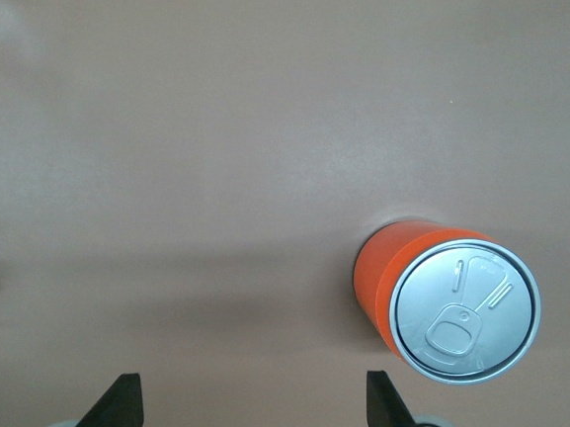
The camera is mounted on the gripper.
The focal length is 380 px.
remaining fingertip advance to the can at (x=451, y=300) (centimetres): 25
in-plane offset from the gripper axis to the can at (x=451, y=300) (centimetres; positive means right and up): [+20, -4]
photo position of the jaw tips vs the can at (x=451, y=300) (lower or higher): lower
